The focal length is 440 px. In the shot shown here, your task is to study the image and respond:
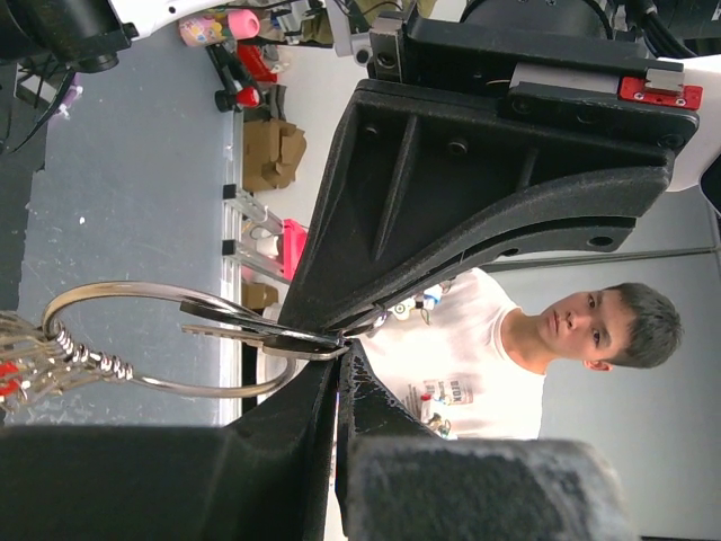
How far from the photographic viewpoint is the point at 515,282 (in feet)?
9.296

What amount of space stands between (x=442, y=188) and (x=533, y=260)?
290.3 centimetres

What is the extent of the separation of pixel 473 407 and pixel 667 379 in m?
2.207

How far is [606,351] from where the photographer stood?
89.1cm

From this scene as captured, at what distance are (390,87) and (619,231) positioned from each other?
0.089m

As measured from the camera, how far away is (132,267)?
1.879ft

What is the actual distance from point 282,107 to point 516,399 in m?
2.428

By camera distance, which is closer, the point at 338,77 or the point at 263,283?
the point at 263,283

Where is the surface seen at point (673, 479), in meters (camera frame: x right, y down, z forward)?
(1.741, 1.161, 2.457)

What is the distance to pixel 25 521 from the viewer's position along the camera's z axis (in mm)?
29

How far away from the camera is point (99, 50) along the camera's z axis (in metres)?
0.371

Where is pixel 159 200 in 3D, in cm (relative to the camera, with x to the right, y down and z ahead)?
(-30.2, -10.9, 63.8)

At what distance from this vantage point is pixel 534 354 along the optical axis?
101.2cm

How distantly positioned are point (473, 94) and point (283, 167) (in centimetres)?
260.0

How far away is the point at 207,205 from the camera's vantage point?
2.552 ft

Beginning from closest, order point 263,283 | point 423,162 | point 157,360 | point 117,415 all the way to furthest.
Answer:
point 423,162 → point 117,415 → point 157,360 → point 263,283

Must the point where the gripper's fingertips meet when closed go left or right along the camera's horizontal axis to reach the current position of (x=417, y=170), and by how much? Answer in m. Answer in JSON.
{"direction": "right", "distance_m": 0.025}

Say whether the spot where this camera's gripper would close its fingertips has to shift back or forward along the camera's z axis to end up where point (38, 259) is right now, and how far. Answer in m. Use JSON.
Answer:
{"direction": "forward", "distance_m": 0.289}

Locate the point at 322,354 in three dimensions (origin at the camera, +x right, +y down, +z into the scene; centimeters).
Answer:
(-1.2, 2.2, 12.1)

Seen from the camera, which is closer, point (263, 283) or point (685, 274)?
point (263, 283)

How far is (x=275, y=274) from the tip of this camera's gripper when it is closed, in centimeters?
88.5

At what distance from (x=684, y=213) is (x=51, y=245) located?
11.059ft

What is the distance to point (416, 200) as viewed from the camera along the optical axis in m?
0.142

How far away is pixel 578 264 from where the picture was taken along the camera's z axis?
2.798 metres

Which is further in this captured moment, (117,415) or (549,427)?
(549,427)

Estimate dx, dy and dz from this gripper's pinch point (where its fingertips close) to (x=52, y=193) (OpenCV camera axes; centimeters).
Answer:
(-32.5, -11.1, 31.2)

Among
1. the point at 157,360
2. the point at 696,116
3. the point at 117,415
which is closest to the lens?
the point at 696,116
